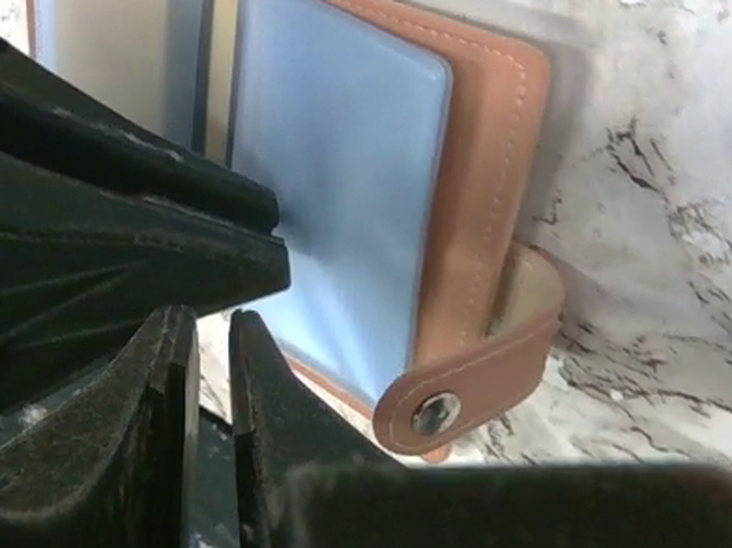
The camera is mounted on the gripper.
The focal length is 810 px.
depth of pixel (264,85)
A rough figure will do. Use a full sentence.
The distance between the lens and pixel (264,85) is 19 cm.
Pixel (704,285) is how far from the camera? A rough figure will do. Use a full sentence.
Pixel (704,285) has a depth from the camera of 15 cm.
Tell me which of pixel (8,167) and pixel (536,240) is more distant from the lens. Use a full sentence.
In terms of distance to the camera, between pixel (8,167) and pixel (536,240) the larger belongs to pixel (536,240).
